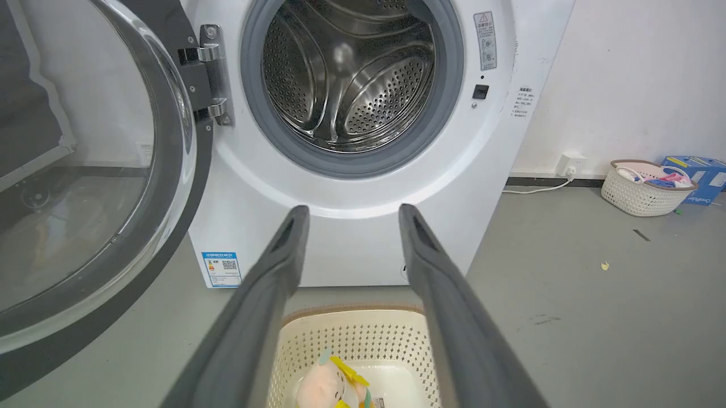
Query: Camera-wise, the spot at (364, 277) or the spot at (635, 137), which is closer?
Result: spot at (364, 277)
Query: Point to a door, then give the depth in cm. It may not be in the frame, in which case answer "unknown".
Result: (85, 215), 28 centimeters
Query: Quick check: how far is the spot at (194, 262) from the spot at (413, 28)? [cm] A rough figure will do. Just the number.
Result: 82
